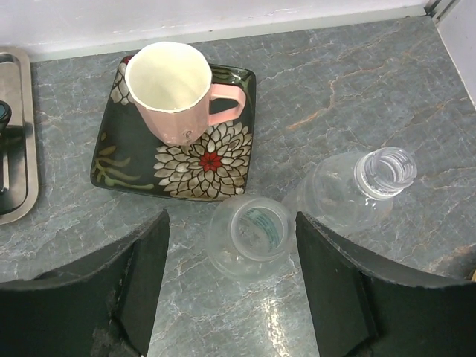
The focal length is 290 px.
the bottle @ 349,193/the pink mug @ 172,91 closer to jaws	The bottle.
